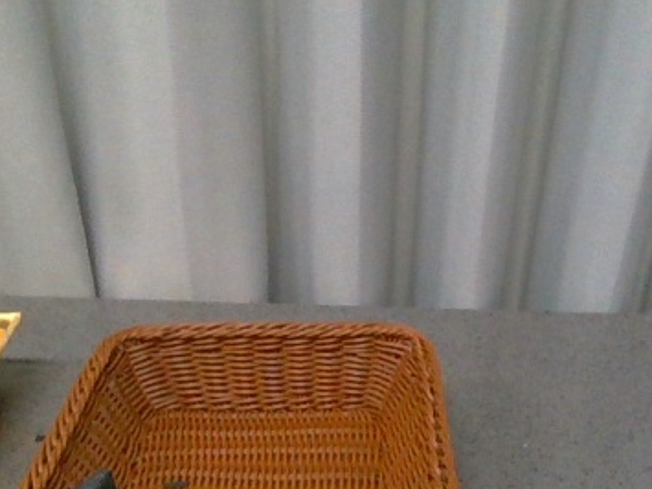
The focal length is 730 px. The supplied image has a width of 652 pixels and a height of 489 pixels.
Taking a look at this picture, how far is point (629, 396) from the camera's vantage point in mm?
582

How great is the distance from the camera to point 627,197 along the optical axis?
25.98 inches

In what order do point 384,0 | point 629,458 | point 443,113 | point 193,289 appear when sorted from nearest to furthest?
1. point 629,458
2. point 384,0
3. point 443,113
4. point 193,289

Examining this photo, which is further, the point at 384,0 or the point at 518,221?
the point at 518,221

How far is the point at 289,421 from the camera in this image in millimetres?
532

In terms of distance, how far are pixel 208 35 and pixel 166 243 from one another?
0.199m

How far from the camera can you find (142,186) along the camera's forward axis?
2.239ft

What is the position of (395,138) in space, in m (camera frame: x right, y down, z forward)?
(0.064, -0.095, 0.682)

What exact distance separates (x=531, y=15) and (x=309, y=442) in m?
0.389

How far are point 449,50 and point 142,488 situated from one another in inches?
16.99

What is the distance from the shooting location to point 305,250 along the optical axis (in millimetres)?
722

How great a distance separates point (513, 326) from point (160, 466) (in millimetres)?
365

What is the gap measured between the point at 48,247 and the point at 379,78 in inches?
13.75

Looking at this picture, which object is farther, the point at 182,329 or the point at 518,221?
the point at 518,221

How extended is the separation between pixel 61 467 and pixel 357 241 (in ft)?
1.169

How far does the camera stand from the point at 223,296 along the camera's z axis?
73.2 cm

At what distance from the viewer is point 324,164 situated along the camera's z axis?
673 millimetres

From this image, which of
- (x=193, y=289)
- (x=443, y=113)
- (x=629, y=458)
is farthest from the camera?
(x=193, y=289)

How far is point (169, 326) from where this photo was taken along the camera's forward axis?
0.550 meters

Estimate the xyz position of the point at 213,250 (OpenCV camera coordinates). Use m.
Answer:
(-0.106, 0.007, 0.705)

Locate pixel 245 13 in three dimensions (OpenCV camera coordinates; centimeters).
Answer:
(-6.5, -18.7, 62.1)

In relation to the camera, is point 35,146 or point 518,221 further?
point 518,221

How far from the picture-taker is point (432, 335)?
67.9 cm
